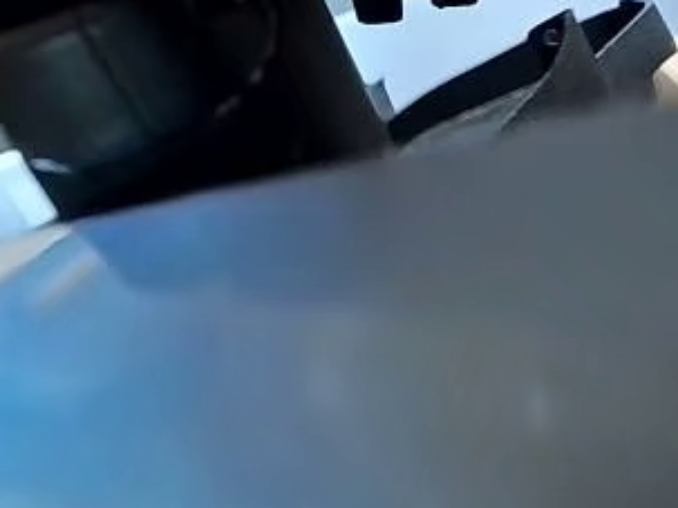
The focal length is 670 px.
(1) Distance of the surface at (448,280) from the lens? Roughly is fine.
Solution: Around 4 centimetres.
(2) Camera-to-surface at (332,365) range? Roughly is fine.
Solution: Around 5 centimetres.
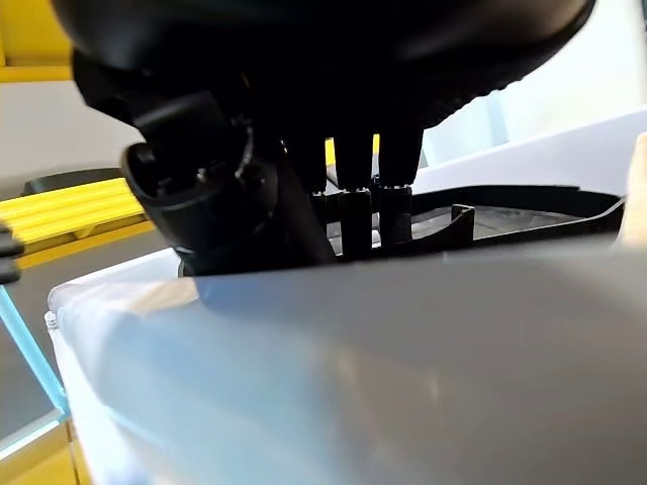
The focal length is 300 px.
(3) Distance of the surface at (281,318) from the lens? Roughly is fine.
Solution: Around 6 centimetres.
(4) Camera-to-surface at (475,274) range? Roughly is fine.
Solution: Around 6 centimetres.
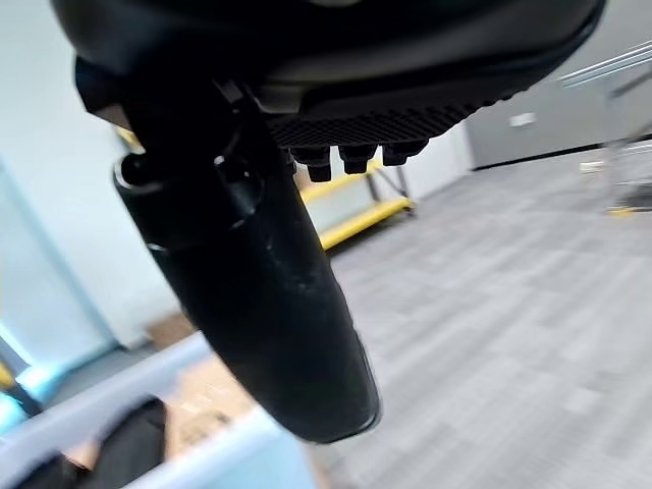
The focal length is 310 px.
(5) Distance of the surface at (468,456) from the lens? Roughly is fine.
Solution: Around 71 centimetres.
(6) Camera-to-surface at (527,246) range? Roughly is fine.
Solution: Around 152 centimetres.
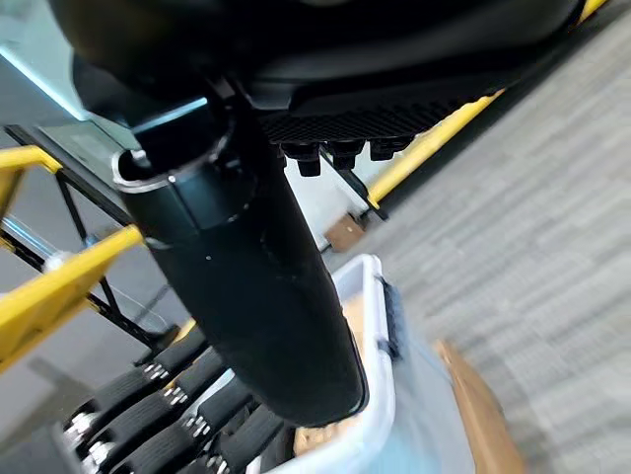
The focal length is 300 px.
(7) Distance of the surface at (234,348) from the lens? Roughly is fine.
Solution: Around 7 centimetres.
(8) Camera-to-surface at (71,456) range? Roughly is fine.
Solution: Around 13 centimetres.
